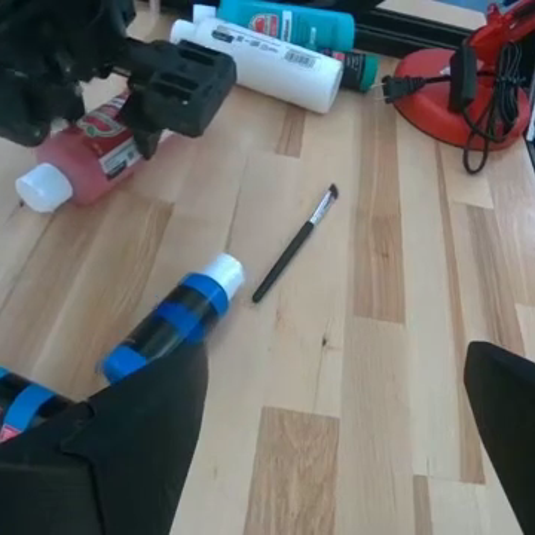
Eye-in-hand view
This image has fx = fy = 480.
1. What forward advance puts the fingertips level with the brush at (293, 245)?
approx. 0.240 m
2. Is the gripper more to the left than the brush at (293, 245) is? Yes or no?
no
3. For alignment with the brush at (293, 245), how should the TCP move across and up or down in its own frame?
left by 0.018 m / down by 0.047 m
